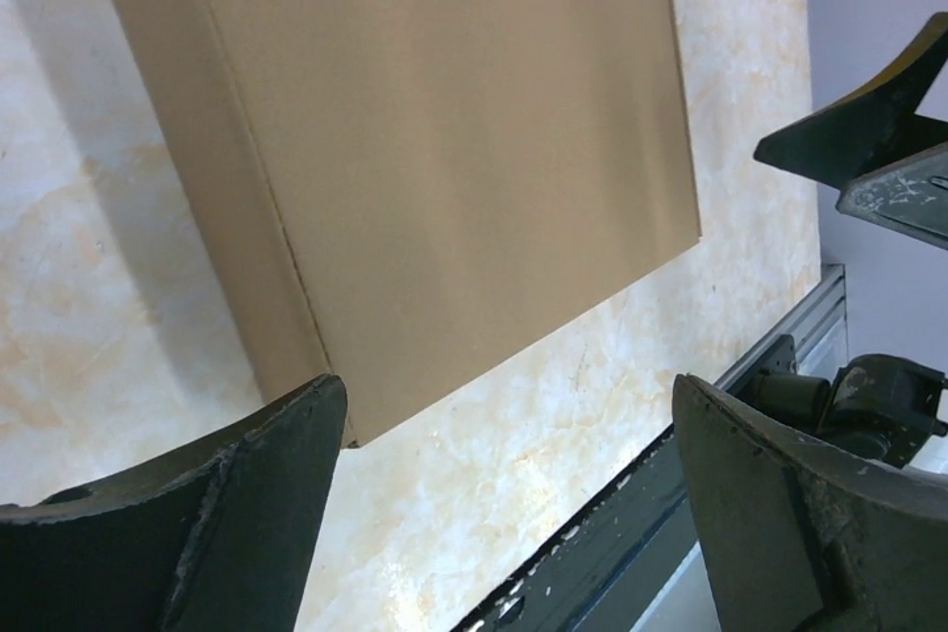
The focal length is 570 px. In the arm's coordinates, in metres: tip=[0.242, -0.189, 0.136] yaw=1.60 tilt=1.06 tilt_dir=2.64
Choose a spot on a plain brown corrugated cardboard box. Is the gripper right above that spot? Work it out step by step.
Plain brown corrugated cardboard box: at (429, 148)
Spot straight below the gripper: (379, 368)
Gap right in the image ≈ 0.018 m
Gap up in the image ≈ 0.079 m
Image right, in the arm's axes = (cos(yaw), sin(yaw)) = (cos(1.60), sin(1.60)) = (-0.029, 1.000)
Image up, in the arm's axes = (-sin(yaw), cos(yaw)) = (-1.000, -0.029)
Move = gap right × image right + gap up × image up = 0.018 × (-0.029, 1.000) + 0.079 × (-1.000, -0.029) = (-0.080, 0.016) m
New position = tip + move = (0.242, -0.189) + (-0.080, 0.016) = (0.162, -0.173) m
Distance to move = √((-0.080)² + 0.016²) = 0.082 m
Lined up (within 0.02 m)? 0.082 ≥ 0.02, so no
